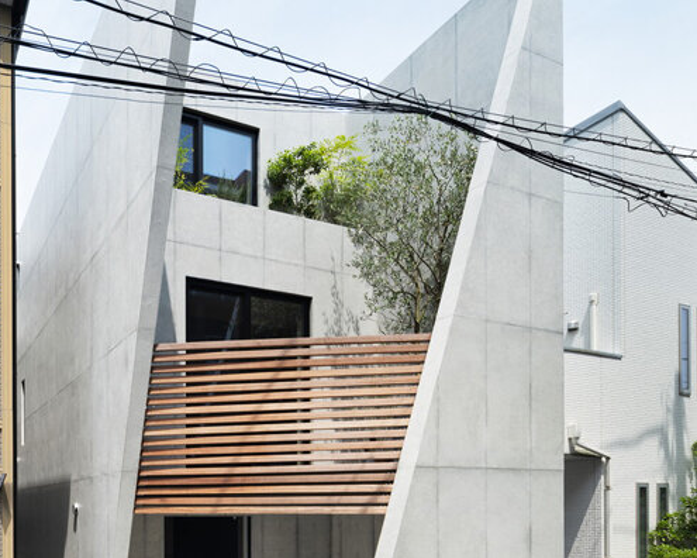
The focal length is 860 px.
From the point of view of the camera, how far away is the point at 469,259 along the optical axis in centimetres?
927

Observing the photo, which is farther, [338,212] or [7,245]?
[338,212]

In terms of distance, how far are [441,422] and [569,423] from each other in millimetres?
7472

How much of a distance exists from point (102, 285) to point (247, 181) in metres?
3.44

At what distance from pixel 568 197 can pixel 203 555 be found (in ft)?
33.9

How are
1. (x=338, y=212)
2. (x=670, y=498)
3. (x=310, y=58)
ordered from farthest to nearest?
1. (x=670, y=498)
2. (x=338, y=212)
3. (x=310, y=58)

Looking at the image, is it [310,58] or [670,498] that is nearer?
[310,58]

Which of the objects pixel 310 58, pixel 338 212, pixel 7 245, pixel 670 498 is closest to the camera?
pixel 310 58

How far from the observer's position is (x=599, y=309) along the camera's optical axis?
1708cm

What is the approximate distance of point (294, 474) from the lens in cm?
933

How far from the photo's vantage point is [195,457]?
955 cm

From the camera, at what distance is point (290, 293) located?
12.9m

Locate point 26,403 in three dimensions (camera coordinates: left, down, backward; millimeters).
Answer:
(7427, 2873, -19579)

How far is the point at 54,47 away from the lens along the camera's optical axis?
7102 mm

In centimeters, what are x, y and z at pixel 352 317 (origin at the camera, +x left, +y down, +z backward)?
(-6, 60, -1341)

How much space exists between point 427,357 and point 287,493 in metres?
2.09

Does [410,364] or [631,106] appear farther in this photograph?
[631,106]

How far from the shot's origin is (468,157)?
1175 centimetres

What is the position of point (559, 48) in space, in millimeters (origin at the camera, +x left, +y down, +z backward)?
(-2490, -2720, -10319)

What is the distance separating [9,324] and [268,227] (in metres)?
4.12

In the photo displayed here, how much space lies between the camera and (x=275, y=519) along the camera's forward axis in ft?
40.4

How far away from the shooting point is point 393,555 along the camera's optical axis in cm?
858

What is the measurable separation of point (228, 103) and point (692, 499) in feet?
36.7
